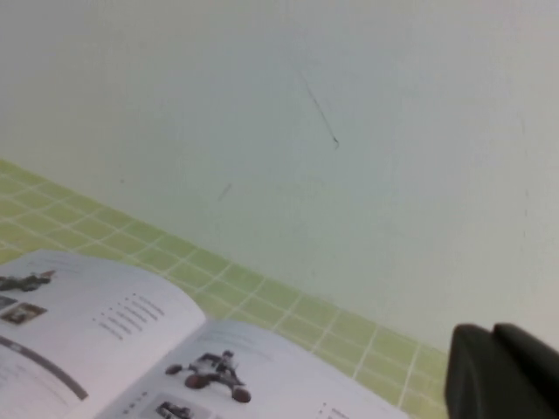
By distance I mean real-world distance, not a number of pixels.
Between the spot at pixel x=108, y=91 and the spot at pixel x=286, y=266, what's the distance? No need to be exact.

Looks like 30 centimetres.

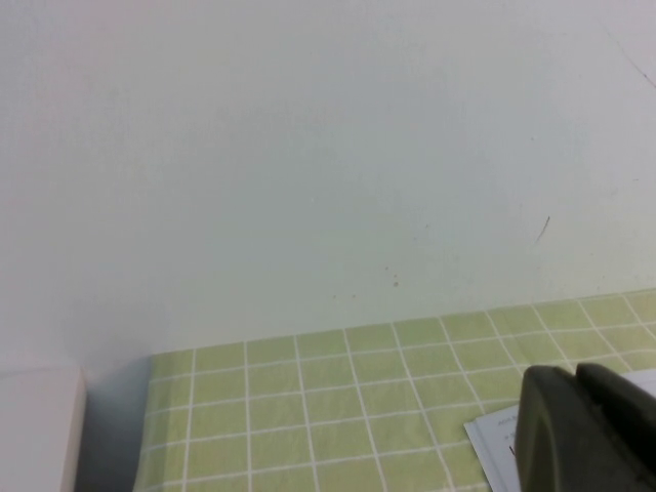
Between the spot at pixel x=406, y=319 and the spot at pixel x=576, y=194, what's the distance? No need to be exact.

Looks like 21 centimetres.

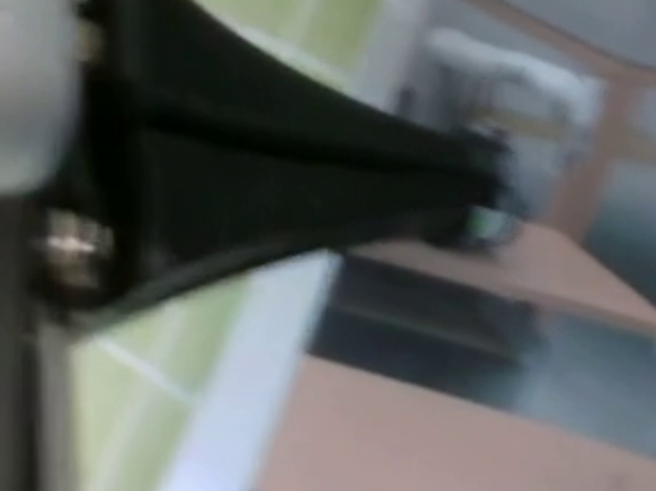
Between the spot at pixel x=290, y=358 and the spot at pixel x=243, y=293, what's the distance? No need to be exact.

Looks like 3 centimetres.

